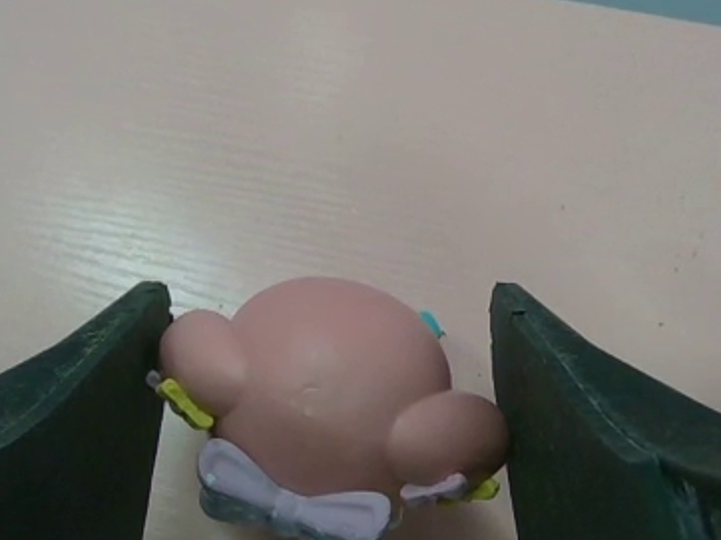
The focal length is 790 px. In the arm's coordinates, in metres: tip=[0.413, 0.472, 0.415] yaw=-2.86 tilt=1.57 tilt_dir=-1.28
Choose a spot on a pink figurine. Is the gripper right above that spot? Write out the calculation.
Pink figurine: at (319, 385)
Going straight down, the gripper lands at: (331, 302)
Gap right in the picture: about -0.001 m
Gap up in the picture: about -0.027 m
Picture right, in the arm's axes = (cos(yaw), sin(yaw)) = (cos(-2.86), sin(-2.86)) = (-0.961, -0.278)
Picture up, in the arm's axes = (-sin(yaw), cos(yaw)) = (0.278, -0.961)
Move = gap right * picture right + gap up * picture up = -0.001 * (-0.961, -0.278) + (-0.027) * (0.278, -0.961) = (-0.007, 0.026) m
Target = tip + move = (0.413, 0.472) + (-0.007, 0.026) = (0.406, 0.498) m
Length of the move = sqrt((-0.007)^2 + 0.026^2) = 0.027 m
Lined up (within 0.02 m)? 0.027 >= 0.02, so no
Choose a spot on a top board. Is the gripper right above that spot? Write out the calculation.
Top board: at (319, 76)
Going straight down, the gripper lands at: (331, 302)
Gap right in the picture: about -0.006 m
Gap up in the picture: about 0.090 m
Picture right, in the arm's axes = (cos(yaw), sin(yaw)) = (cos(-2.86), sin(-2.86)) = (-0.961, -0.278)
Picture up, in the arm's axes = (-sin(yaw), cos(yaw)) = (0.278, -0.961)
Move = gap right * picture right + gap up * picture up = -0.006 * (-0.961, -0.278) + 0.090 * (0.278, -0.961) = (0.031, -0.085) m
Target = tip + move = (0.413, 0.472) + (0.031, -0.085) = (0.444, 0.387) m
Length of the move = sqrt(0.031^2 + (-0.085)^2) = 0.090 m
Lined up (within 0.02 m)? 0.090 >= 0.02, so no
